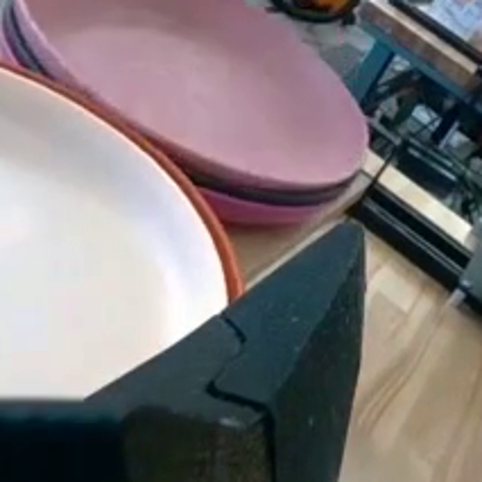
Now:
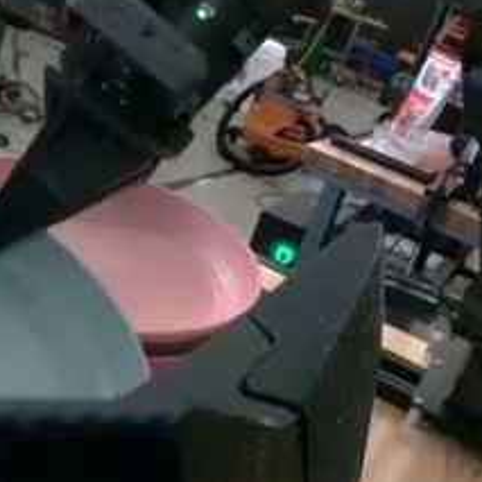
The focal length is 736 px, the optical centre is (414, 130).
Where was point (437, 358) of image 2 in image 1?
out of view
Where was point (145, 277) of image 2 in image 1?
[247, 114]
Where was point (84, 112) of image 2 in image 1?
moved
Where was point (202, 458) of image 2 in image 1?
on the gripper
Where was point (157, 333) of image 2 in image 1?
[276, 183]
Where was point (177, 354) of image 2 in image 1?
[290, 207]
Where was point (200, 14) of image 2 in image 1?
moved
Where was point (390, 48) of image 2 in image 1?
out of view
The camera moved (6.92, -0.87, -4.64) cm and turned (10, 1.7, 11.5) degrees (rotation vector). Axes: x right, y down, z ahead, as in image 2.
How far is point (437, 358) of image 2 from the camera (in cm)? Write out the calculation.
Same point in image 1: out of view, so can't triangulate
Depth ≈ 85.4 cm
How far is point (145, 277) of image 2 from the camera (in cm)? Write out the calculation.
Same point in image 1: (247, 114)
Lens distortion: small
Corrected for the turn = (247, 114) rotated by (-10, -1.7, -11.5) degrees = (234, 280)
Parallax in x = 234 − 145 = 89 px
Pixels from centre = 234 − 414 = -180 px
Depth = (focal length × move right − pixels from centre × move ahead) ÷ parallax = (736 × 6.92 − (-180) × (-4.64)) ÷ 89 = (5093.12 − 835.2) ÷ 89 = 4257.92 ÷ 89 = 47.8 cm
